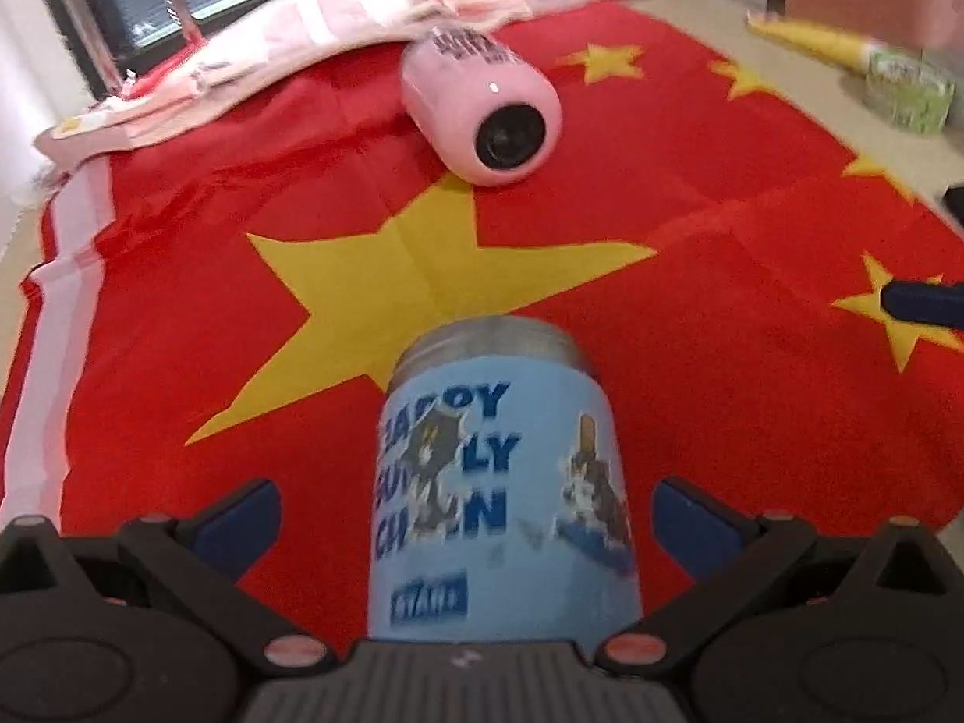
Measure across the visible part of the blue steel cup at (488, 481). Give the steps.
Physical size ≈ 7.4 cm
Edge pixels: (376, 476), (624, 488)
Size in the image = √((624 − 376)² + (488 − 476)²) = 248 px
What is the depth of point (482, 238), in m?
0.334
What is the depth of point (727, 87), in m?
0.400
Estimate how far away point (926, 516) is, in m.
0.182
